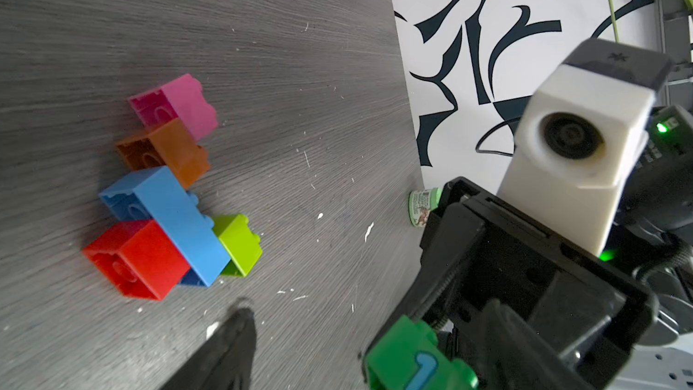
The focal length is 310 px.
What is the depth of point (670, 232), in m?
0.173
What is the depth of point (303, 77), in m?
0.326
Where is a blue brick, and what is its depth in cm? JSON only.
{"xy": [146, 194], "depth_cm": 14.5}
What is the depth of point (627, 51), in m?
0.103
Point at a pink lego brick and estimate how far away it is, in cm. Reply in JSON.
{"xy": [171, 101], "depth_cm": 16.2}
